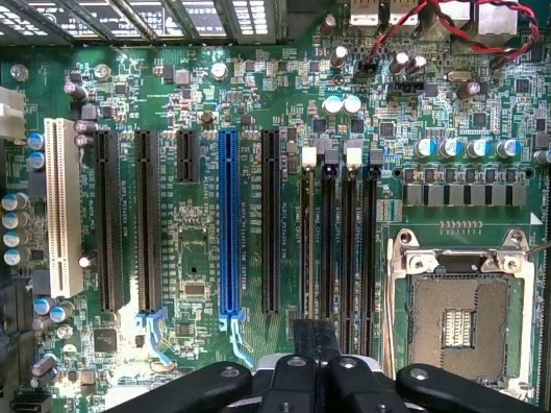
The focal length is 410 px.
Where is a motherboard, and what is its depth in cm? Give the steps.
Pixel: (223, 194)
Endpoints: (9, 228), (548, 197)
Size in pixels = √((548 − 9)² + (228 − 197)²) = 540 px
Actual size ≈ 26.7 cm
Distance from the camera = focal length × actual size / size in pixels = 410 × 26.7 / 540 = 20.3 cm
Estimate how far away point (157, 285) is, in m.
0.203
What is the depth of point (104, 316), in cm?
21.0
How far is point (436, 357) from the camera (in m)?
0.208
